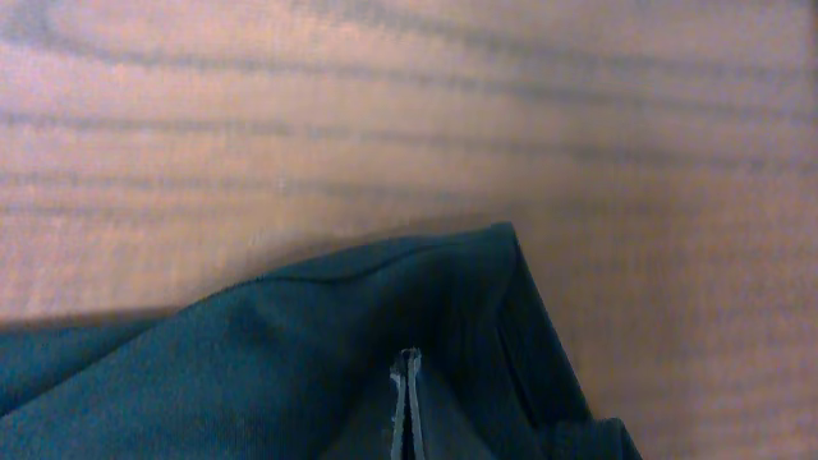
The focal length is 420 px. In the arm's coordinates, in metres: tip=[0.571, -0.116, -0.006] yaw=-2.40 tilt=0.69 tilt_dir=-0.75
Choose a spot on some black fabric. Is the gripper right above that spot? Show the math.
Black fabric: at (253, 377)
Where the gripper would land: (405, 378)
Error right in the picture ≈ -0.036 m
Error up in the picture ≈ -0.001 m
Picture right, in the arm's axes = (cos(yaw), sin(yaw)) = (cos(-2.40), sin(-2.40)) = (-0.737, -0.675)
Picture up, in the arm's axes = (-sin(yaw), cos(yaw)) = (0.675, -0.737)
Move = error right * picture right + error up * picture up = -0.036 * (-0.737, -0.675) + (-0.001) * (0.675, -0.737) = (0.026, 0.025) m
Target = tip + move = (0.571, -0.116) + (0.026, 0.025) = (0.597, -0.091) m
Distance to move = sqrt(0.026^2 + 0.025^2) = 0.036 m
Lined up (within 0.02 m)? 0.036 >= 0.02, so no
